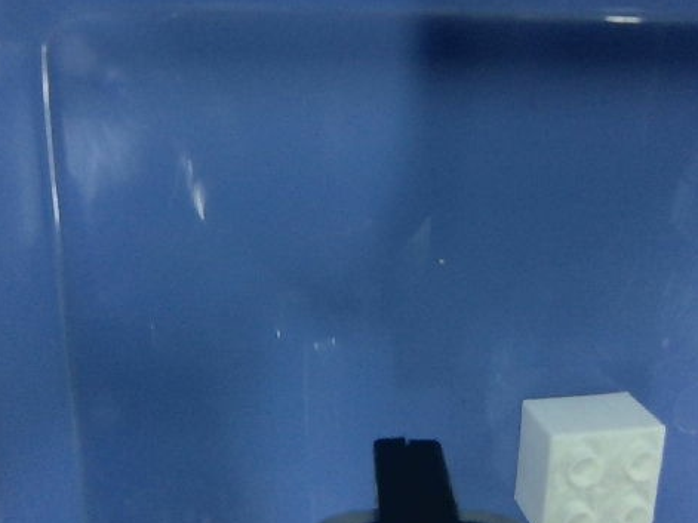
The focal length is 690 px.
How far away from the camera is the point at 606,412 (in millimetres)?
187

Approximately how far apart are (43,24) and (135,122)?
0.090 ft

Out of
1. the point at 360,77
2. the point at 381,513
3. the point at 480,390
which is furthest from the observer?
the point at 480,390

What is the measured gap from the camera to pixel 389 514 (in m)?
0.125

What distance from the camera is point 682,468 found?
8.26 inches

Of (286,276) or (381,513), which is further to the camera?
(286,276)

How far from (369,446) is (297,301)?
0.047m

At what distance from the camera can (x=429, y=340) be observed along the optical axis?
0.185 metres

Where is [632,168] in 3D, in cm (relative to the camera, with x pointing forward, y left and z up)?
(18.0, -7.4, 2.5)

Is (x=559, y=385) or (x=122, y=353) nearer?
(x=122, y=353)

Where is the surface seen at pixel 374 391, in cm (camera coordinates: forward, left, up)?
(18.6, -0.7, -3.5)

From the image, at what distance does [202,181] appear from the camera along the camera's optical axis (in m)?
0.163

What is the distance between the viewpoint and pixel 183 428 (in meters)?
0.180

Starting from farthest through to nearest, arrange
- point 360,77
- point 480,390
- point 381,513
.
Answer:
point 480,390 > point 360,77 > point 381,513

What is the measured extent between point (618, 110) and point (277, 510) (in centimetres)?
14.0

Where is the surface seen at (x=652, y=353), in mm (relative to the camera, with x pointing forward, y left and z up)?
(197, -87, -26)

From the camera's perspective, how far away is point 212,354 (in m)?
0.176

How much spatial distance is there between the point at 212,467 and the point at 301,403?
0.095 ft

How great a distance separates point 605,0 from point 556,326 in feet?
0.279

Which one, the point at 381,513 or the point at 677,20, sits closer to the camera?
the point at 381,513

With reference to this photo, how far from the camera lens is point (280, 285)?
174 millimetres

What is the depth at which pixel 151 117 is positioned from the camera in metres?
0.157
